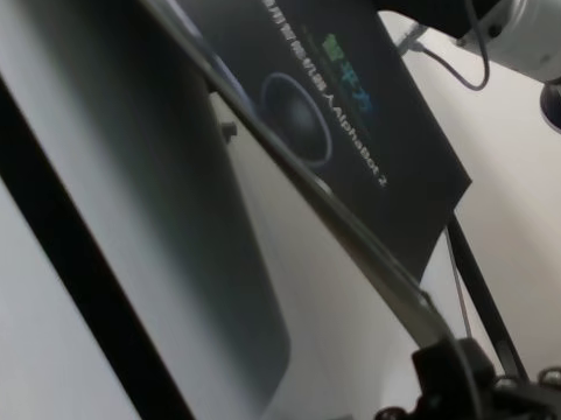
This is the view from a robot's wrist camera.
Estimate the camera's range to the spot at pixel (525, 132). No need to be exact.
1.35 m

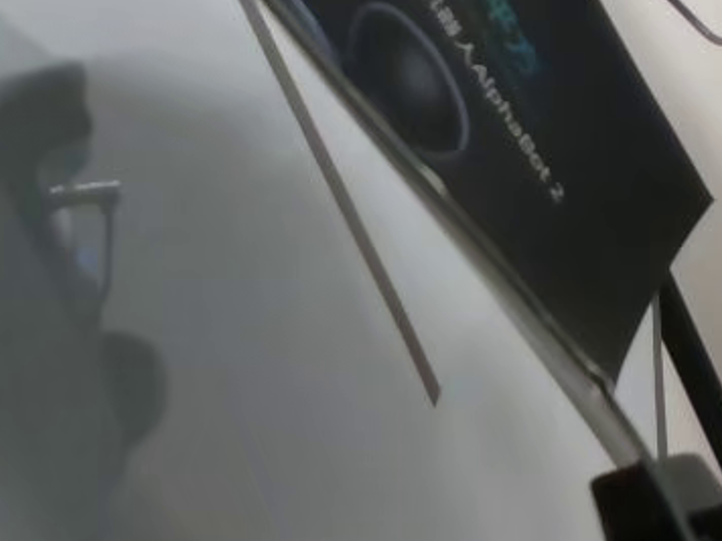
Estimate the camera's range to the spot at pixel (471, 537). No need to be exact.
0.41 m

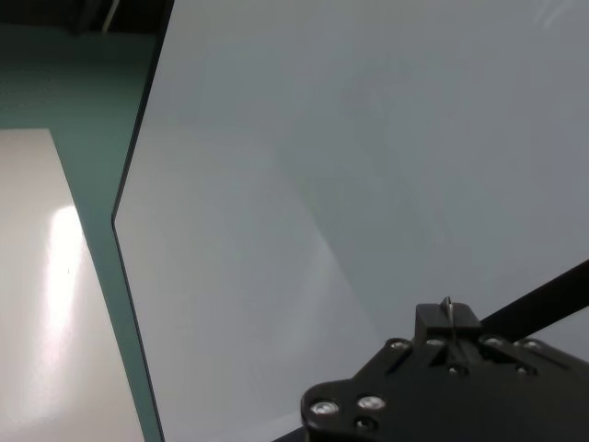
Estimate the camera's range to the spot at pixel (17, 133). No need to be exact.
1.48 m

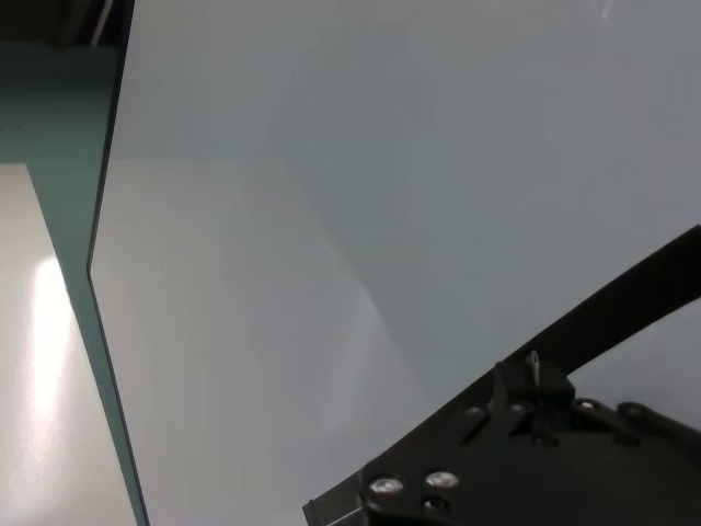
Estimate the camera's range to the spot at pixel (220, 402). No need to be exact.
0.49 m

